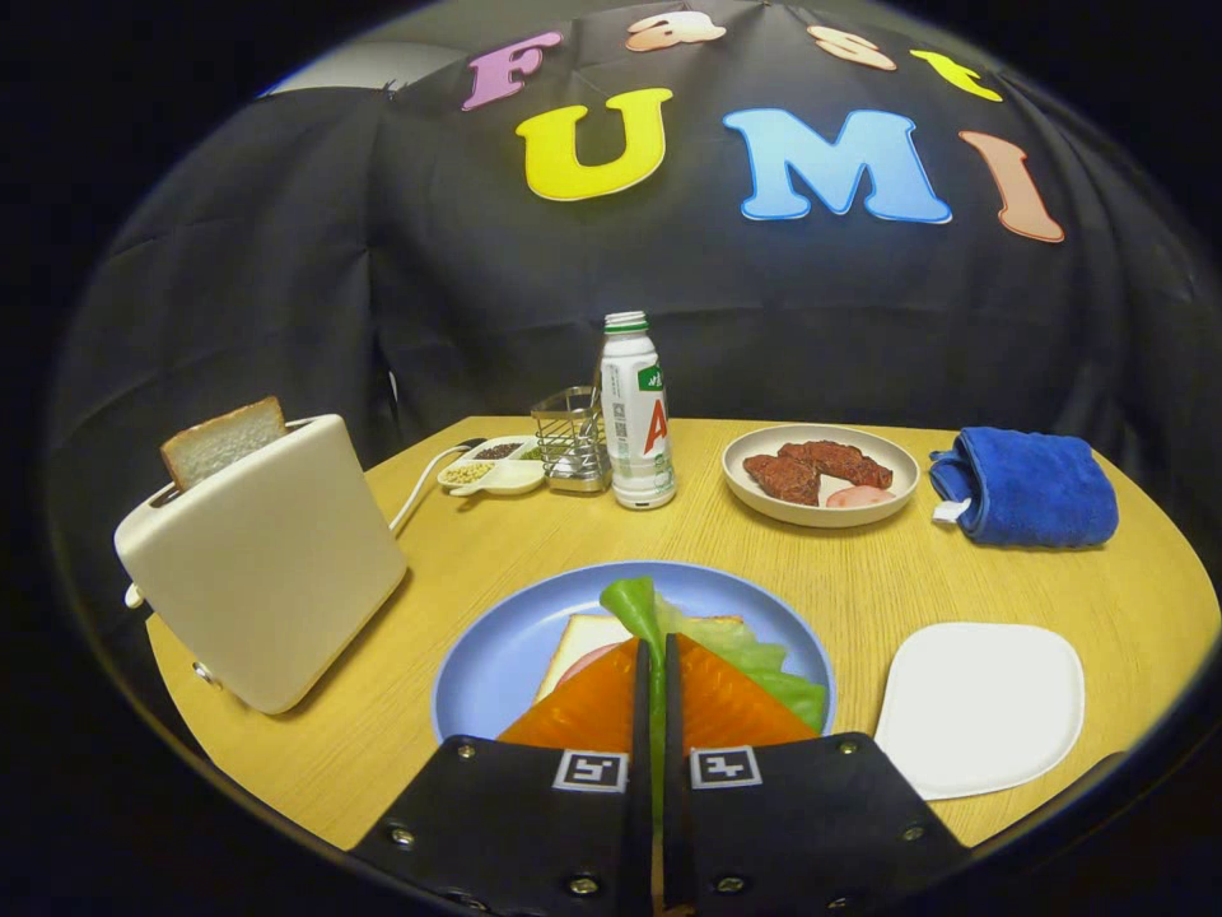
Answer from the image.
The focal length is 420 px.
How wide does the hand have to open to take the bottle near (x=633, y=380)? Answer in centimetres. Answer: 6.0 centimetres.
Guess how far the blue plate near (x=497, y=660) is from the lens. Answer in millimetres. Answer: 231 millimetres.
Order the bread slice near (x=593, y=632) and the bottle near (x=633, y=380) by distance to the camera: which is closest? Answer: The bread slice.
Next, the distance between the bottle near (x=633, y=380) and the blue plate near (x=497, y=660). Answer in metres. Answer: 0.280 metres.
